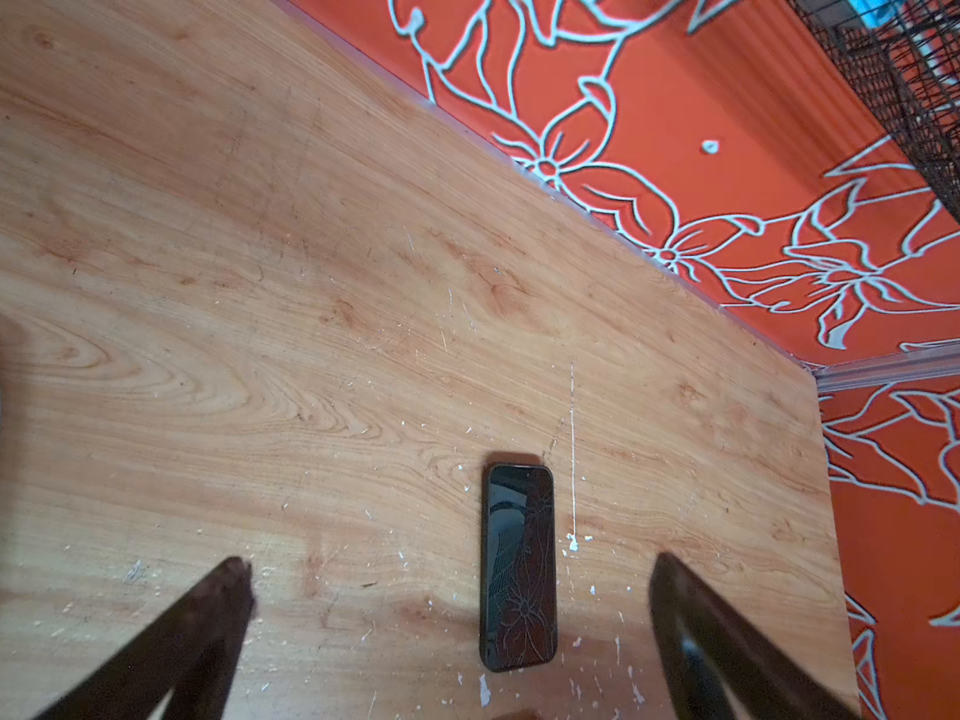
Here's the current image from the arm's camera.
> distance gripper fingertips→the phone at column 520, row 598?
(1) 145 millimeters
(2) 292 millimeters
2
